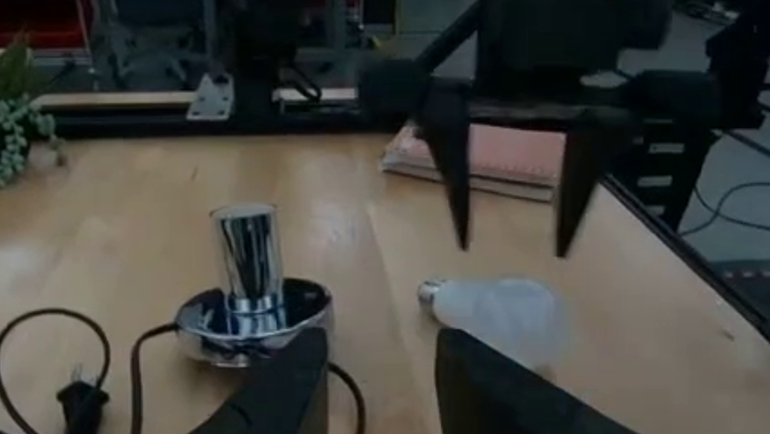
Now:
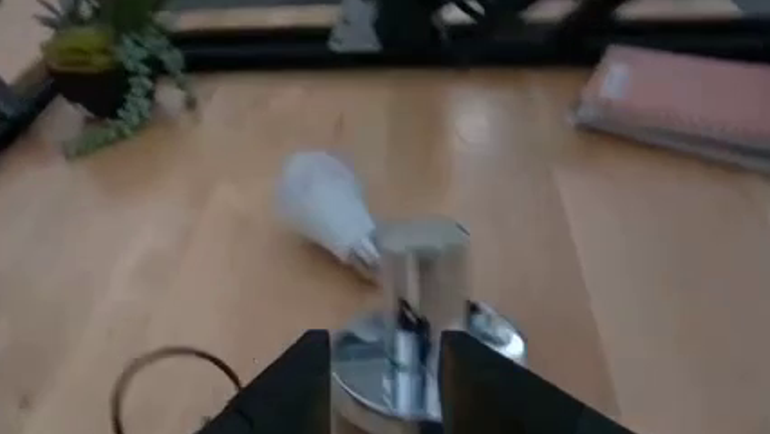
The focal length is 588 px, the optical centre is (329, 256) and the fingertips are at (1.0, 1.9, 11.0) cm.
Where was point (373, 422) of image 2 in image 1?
[217, 354]
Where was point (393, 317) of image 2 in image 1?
[228, 276]
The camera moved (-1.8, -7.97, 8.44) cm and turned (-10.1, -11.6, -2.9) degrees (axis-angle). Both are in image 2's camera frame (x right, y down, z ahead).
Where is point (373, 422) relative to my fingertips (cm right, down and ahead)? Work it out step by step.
In image 1: (217, 354)
Lens distortion: small
Without the rotation = (217, 354) rotated by (10.1, 11.6, 2.9) degrees = (336, 246)
Disparity in y = 246 - 422 = -176 px
Pixels from centre = 246 - 256 = -10 px
Depth = (focal length * move down - pixels from centre * move ahead) / disparity = (588 * (-7.97) - (-10) * 8.44) / (-176) = (-4686.36 - (-84.4)) / (-176) = -4601.96 / (-176) = 26.1 cm
Right of the camera = (x - centre x) * depth / focal length = (373 - 329) * 26.1 / 588 = 2.0 cm
Down from the camera = (y - centre y) * depth / focal length = (422 - 256) * 26.1 / 588 = 7.4 cm
Offset = (right, down, depth) - fingertips = (2.0, 7.4, 26.1) - (1.0, 1.9, 11.0) = (1.0, 5.5, 15.1) cm
Between the fingers? no
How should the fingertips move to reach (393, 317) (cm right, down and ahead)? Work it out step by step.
In image 1: (228, 276)
Lens distortion: small
Without the rotation = (228, 276) rotated by (10.1, 11.6, 2.9) degrees = (350, 170)
Disparity in y = 170 - 317 = -147 px
Pixels from centre = 170 - 256 = -86 px
Depth = (focal length * move down - pixels from centre * move ahead) / disparity = (588 * (-7.97) - (-86) * 8.44) / (-147) = (-4686.36 - (-725.84)) / (-147) = -3960.52 / (-147) = 26.9 cm
Right of the camera = (x - centre x) * depth / focal length = (393 - 329) * 26.9 / 588 = 2.9 cm
Down from the camera = (y - centre y) * depth / focal length = (317 - 256) * 26.9 / 588 = 2.8 cm
Offset = (right, down, depth) - fingertips = (2.9, 2.8, 26.9) - (1.0, 1.9, 11.0) = (1.9, 0.9, 15.9) cm
Between the fingers? no
